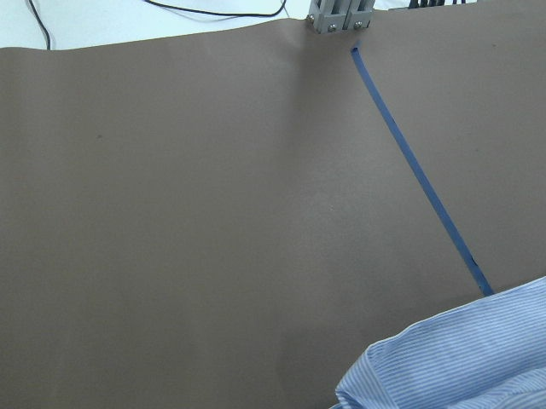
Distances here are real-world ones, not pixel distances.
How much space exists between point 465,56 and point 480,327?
1.049 ft

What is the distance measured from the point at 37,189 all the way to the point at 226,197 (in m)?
0.156

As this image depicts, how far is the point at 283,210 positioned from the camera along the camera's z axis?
34.3cm

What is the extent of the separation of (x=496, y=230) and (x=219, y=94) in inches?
11.44

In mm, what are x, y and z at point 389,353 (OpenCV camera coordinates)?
(84, 106, 288)

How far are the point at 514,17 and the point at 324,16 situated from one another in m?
0.276

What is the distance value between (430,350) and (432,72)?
307 mm

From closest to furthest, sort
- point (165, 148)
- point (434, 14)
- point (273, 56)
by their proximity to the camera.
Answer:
point (165, 148), point (273, 56), point (434, 14)

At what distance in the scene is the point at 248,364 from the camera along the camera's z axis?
28.2cm

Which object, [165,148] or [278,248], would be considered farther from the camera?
[165,148]

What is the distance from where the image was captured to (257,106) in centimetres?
39.5

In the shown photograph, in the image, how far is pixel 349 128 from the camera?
39.5cm

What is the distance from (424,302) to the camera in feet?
1.045

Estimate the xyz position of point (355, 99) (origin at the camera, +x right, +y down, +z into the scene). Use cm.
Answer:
(8.5, -11.2, 41.4)

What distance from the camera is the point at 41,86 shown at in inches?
14.83

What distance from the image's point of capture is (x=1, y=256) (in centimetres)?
29.8

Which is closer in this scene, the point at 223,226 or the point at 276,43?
the point at 223,226

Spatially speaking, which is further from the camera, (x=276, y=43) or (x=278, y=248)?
(x=276, y=43)

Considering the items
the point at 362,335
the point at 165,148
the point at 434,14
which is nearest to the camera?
the point at 362,335

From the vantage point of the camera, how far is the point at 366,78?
1.410 feet

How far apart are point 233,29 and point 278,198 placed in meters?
0.218

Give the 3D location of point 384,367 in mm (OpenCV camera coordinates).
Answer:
(79, 115, 283)

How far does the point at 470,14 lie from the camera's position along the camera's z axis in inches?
19.93
